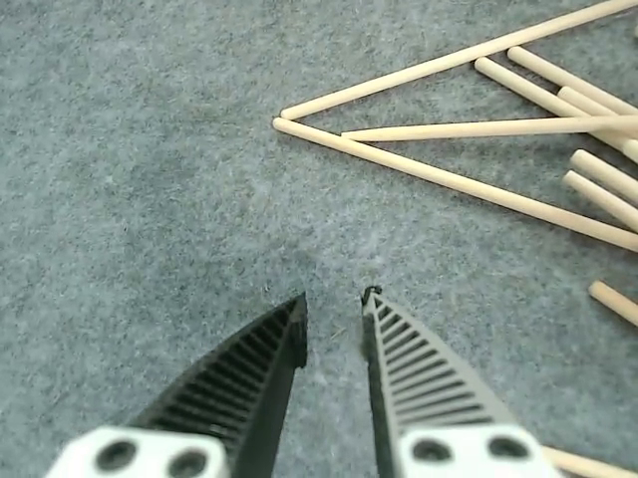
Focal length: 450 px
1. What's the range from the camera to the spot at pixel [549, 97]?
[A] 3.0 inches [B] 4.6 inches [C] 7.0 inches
C
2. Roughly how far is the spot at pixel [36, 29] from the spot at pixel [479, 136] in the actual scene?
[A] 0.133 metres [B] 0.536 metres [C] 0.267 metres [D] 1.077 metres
C
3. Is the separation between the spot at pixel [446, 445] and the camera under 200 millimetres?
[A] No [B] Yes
B
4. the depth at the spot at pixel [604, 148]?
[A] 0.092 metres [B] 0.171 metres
B
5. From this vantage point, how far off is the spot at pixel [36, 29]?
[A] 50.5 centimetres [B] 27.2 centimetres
B
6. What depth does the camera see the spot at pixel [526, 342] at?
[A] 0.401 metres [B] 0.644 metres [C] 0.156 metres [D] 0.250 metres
C
